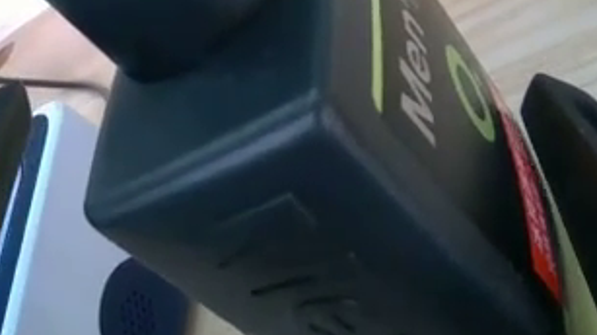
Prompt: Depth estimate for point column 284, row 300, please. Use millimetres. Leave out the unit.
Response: 76

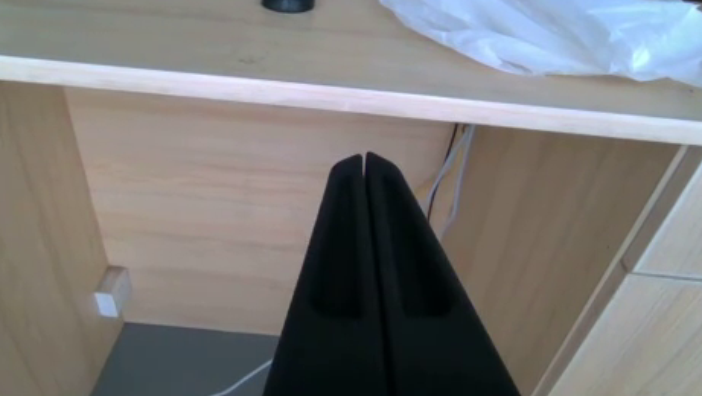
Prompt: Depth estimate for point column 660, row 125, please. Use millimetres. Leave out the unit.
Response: 358

